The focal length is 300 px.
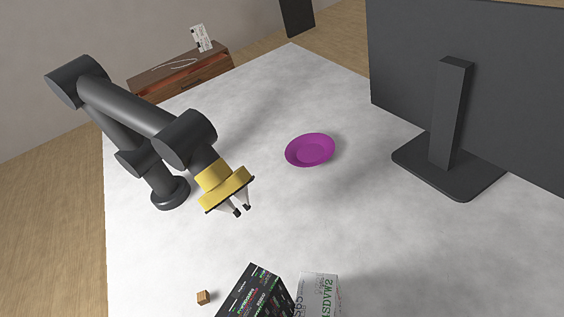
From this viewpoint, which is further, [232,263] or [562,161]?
[232,263]

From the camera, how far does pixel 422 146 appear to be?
2.585 ft

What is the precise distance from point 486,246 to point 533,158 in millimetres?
184

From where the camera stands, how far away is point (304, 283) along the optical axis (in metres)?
0.533

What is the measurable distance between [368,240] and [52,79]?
74.3 cm

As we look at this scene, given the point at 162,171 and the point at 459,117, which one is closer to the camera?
the point at 459,117

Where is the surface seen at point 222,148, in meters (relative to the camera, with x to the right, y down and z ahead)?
(-0.204, -0.036, 1.021)

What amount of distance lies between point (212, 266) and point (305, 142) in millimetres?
446

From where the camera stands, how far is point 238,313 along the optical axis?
419mm

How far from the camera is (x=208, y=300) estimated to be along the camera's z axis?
0.623m

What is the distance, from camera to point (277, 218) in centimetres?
74.5

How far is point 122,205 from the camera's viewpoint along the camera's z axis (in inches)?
36.60

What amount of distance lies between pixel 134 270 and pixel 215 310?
0.868 ft

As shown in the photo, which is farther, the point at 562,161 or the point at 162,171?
the point at 162,171

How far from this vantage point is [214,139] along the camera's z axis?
612mm

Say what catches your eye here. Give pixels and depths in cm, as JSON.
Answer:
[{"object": "cube", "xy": [203, 297], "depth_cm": 61.9}, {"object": "monitor", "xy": [474, 90], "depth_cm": 56.8}, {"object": "plate", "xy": [310, 150], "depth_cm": 89.6}]

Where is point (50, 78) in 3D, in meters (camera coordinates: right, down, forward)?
(-0.479, -0.164, 0.613)

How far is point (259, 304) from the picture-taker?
1.381 ft
